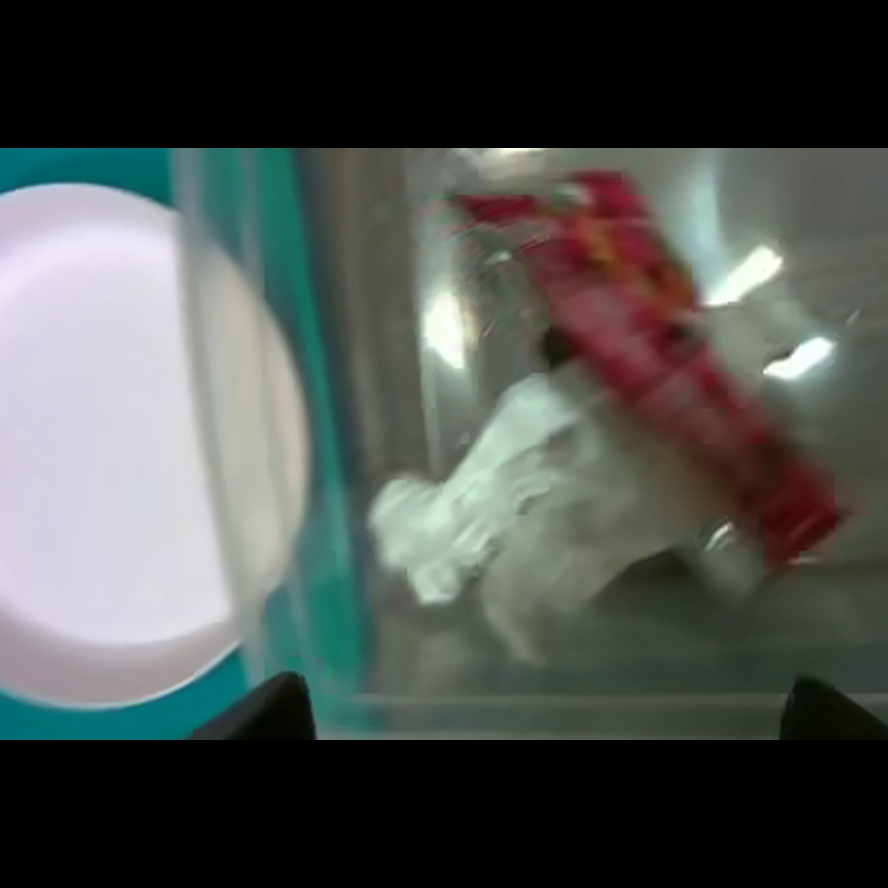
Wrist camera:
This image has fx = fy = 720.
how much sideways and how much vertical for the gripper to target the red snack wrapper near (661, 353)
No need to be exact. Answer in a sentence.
The lateral and vertical move bringing the gripper in line with the red snack wrapper near (661, 353) is 27mm right and 22mm up.
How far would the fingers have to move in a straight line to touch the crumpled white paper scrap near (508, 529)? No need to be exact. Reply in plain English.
Distance from the fingertips to the crumpled white paper scrap near (508, 529): 93mm.
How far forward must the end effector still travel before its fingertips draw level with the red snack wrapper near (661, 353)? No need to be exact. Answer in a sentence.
Only counting the approach direction, the red snack wrapper near (661, 353) is forward of the fingertip plane by 90mm.
